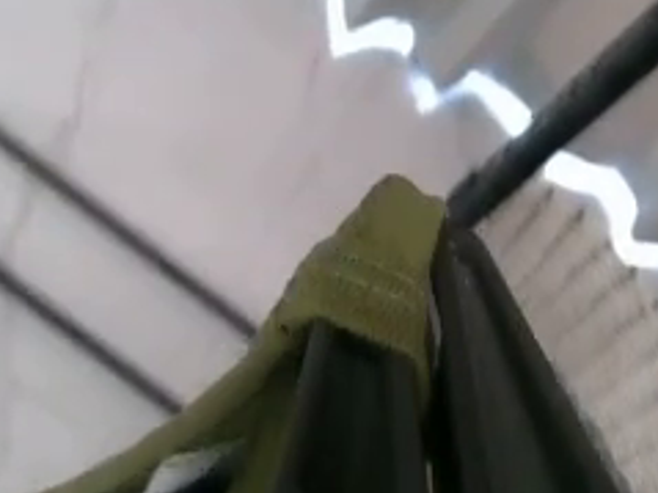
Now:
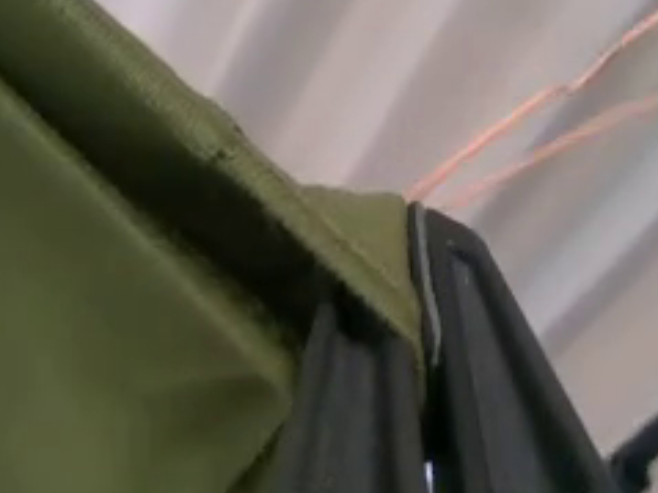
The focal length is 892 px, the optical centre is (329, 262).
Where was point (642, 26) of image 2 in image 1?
out of view
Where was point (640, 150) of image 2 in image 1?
out of view
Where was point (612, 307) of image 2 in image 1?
out of view
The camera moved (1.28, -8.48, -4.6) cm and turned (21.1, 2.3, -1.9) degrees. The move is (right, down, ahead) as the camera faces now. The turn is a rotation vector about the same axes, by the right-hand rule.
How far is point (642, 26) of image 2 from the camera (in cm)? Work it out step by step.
Match in image 1: out of view, so can't triangulate
Estimated depth ≈ 104.1 cm
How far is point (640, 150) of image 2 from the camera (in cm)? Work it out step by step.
Match in image 1: out of view, so can't triangulate
Estimated depth ≈ 112.1 cm
